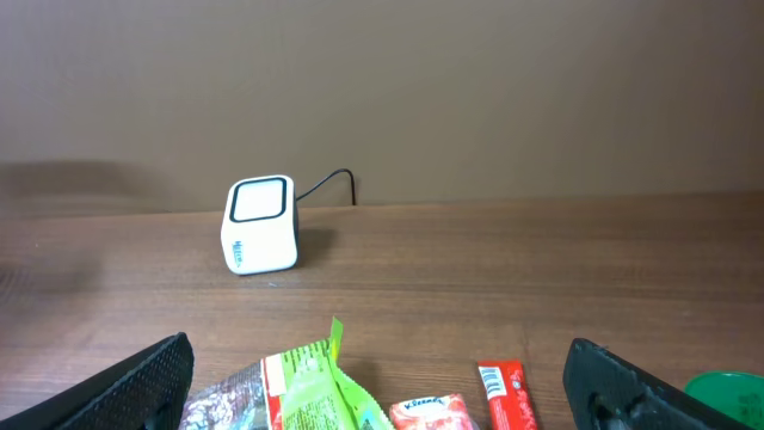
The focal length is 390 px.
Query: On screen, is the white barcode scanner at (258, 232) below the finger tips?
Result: No.
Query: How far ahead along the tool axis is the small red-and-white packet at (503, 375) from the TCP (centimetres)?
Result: 15.2 cm.
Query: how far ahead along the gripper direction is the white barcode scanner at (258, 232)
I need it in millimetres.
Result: 346 mm.
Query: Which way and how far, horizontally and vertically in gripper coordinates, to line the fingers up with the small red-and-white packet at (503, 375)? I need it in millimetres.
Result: Right 97 mm and down 171 mm.
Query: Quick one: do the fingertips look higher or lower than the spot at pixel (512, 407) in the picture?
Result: Higher.
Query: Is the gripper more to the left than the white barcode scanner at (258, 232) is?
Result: No.
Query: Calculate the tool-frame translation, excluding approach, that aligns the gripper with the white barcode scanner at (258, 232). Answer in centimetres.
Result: Left 14.8 cm and down 14.4 cm.
